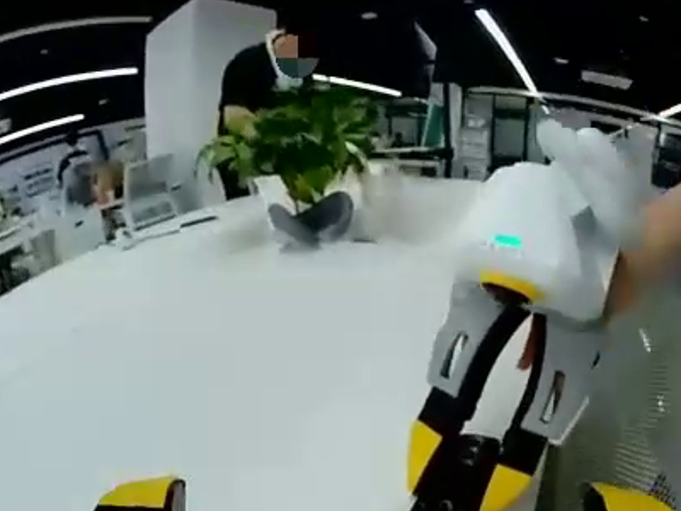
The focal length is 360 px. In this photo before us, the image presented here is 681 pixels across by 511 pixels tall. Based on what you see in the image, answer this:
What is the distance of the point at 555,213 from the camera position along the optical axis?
0.109 metres

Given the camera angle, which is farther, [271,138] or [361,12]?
[361,12]

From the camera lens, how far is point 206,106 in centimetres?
273.1

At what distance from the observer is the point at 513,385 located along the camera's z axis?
27.2 centimetres

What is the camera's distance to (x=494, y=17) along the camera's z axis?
2.833 meters

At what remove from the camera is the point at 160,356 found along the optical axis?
0.361 metres

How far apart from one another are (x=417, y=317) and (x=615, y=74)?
15.829 feet

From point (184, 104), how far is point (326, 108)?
258.1cm

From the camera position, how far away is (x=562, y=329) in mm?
147

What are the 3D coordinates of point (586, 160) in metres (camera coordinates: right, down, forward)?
(0.083, -0.036, 0.101)

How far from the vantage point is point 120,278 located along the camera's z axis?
629 millimetres

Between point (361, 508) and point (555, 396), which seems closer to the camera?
point (555, 396)

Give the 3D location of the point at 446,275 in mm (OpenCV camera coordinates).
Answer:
(156, 27, 512)

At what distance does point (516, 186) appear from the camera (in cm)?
12.1

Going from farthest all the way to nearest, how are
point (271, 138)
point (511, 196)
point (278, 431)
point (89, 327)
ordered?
point (271, 138)
point (89, 327)
point (278, 431)
point (511, 196)

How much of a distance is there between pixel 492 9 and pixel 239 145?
3.587m

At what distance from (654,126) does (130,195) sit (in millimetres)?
5866

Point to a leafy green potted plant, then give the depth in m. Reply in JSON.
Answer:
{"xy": [303, 150], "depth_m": 0.683}
